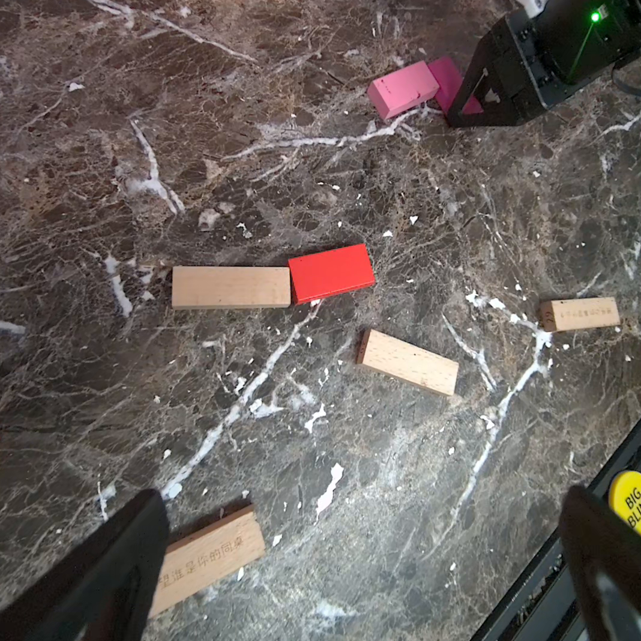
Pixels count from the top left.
Along whichever side is longest, how long is the red block at x=331, y=273? Answer in cm. Round it. Don't use digits.
Six centimetres.
Depth to the tan block at x=231, y=288, please. Answer in cm. Round it. Don't use digits.
Twenty-seven centimetres.
Am I right that the red block at x=331, y=273 is wider than 7 centimetres? Write 1 for yes and 0 for no.
0
